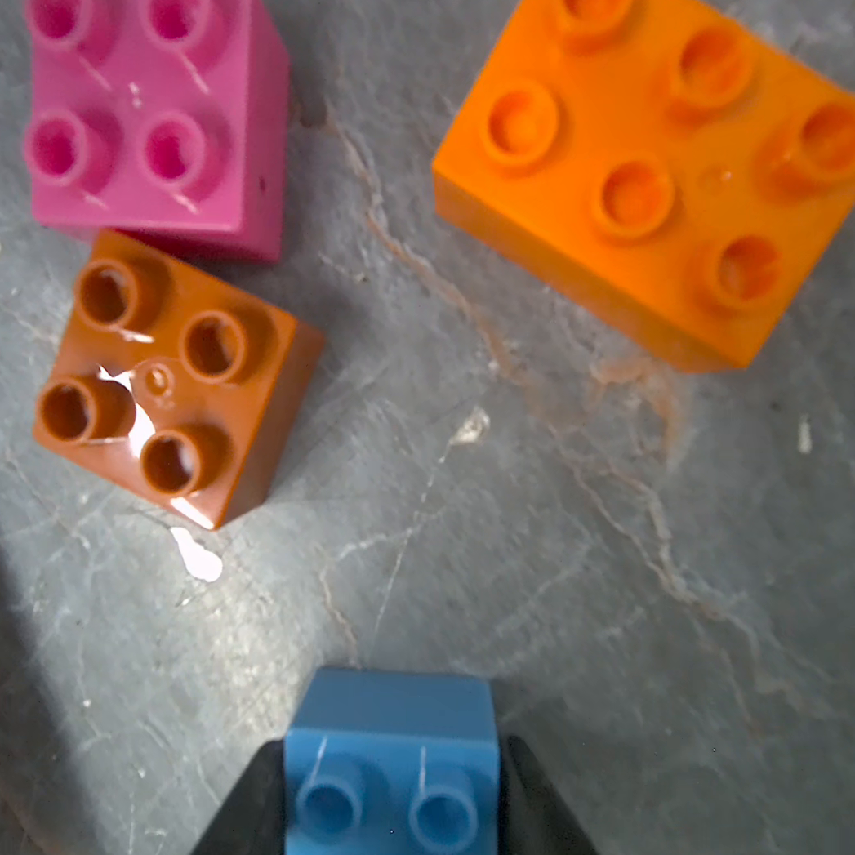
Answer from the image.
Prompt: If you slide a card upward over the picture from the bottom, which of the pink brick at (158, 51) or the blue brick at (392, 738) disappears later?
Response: The pink brick.

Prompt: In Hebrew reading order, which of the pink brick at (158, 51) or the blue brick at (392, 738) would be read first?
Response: The blue brick.

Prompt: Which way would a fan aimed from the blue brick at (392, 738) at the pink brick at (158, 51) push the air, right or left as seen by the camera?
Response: Left.

